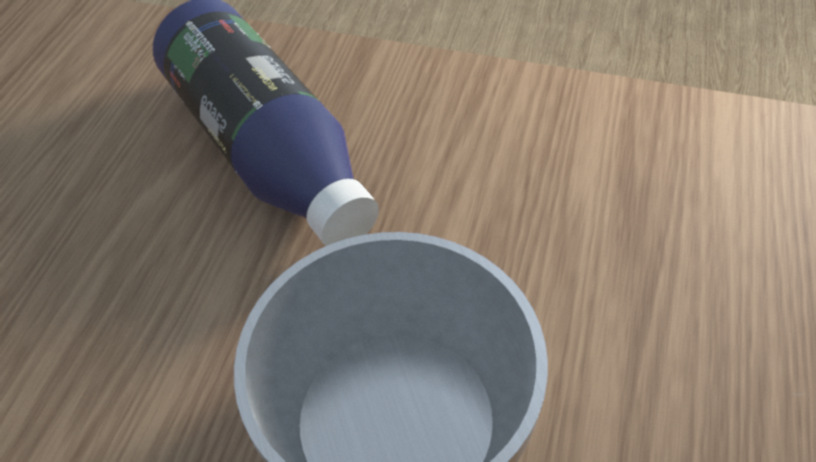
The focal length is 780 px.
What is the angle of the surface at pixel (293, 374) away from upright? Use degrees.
23

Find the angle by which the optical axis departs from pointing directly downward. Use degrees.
38

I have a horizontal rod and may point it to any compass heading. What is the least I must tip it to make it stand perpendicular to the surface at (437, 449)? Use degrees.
90

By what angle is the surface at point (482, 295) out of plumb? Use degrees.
6

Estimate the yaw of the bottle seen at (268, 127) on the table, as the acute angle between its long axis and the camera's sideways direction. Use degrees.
55

